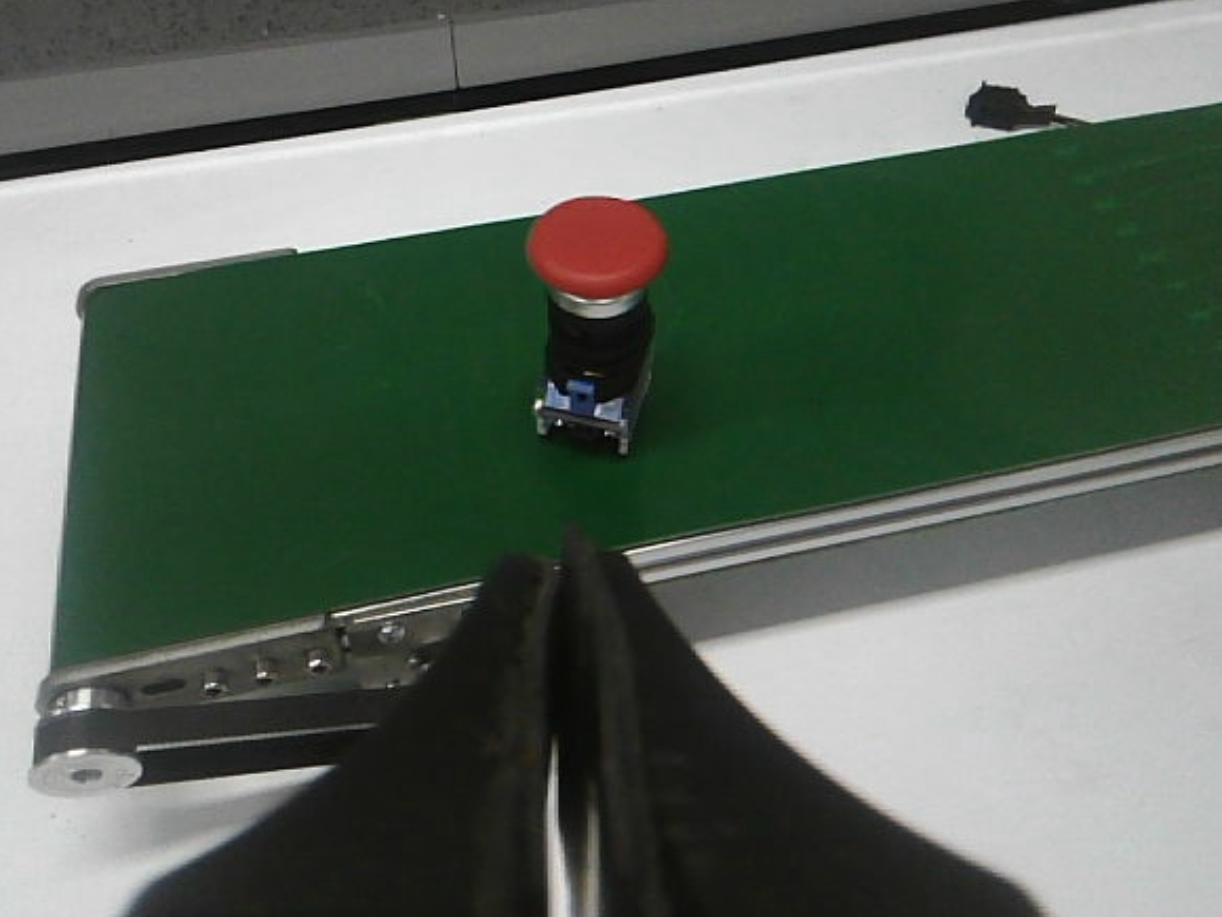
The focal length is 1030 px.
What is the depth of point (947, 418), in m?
0.330
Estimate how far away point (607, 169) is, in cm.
52.2
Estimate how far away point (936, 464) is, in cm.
31.9
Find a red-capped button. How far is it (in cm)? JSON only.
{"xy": [599, 249], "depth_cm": 26.6}
